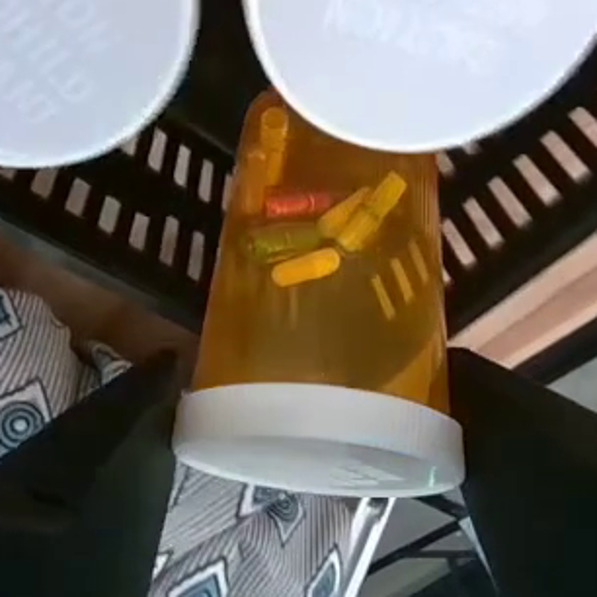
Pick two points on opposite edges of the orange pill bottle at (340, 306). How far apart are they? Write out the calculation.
True size ≈ 3.5 cm
Opposite edges: (214, 277), (444, 330)
Size in the image = √((444 − 214)² + (330 − 277)²) = 236 px
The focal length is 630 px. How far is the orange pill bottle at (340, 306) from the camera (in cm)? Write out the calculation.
Depth = focal length × true size ÷ size in the image = 630 × 3.5 ÷ 236 = 9.3 cm
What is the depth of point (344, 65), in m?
0.073
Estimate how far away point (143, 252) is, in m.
0.127
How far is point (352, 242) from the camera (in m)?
0.092
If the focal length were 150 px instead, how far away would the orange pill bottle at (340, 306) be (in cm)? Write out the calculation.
Depth = focal length × true size ÷ size in the image = 150 × 3.5 ÷ 236 = 2.2 cm
